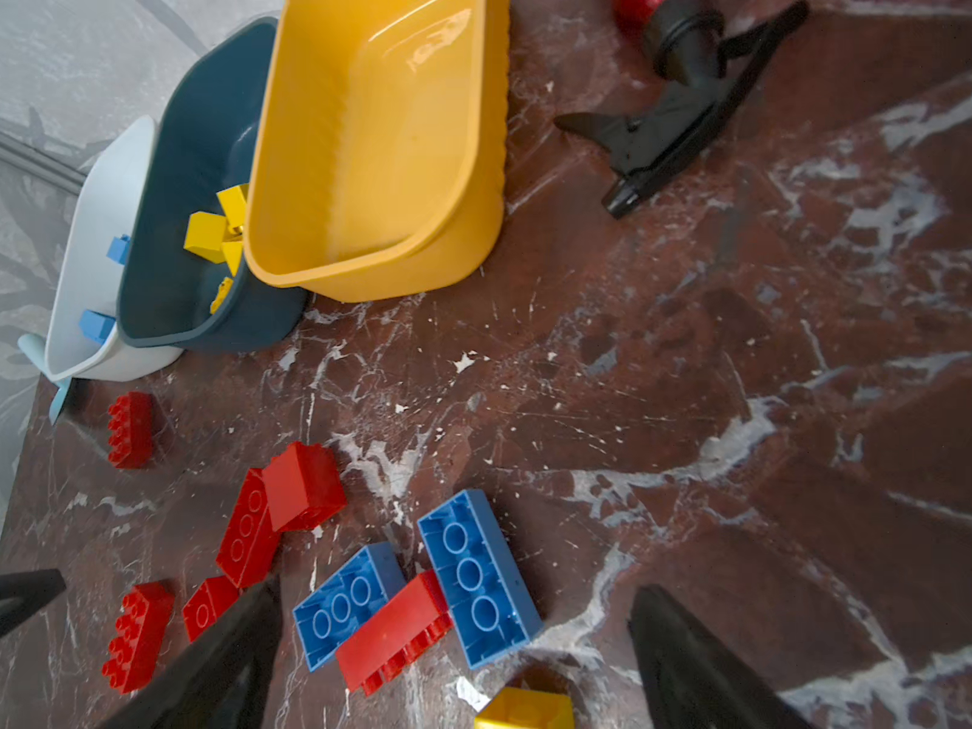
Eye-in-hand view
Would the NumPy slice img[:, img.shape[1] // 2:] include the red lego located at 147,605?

no

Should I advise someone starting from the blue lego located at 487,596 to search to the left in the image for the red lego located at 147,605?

yes

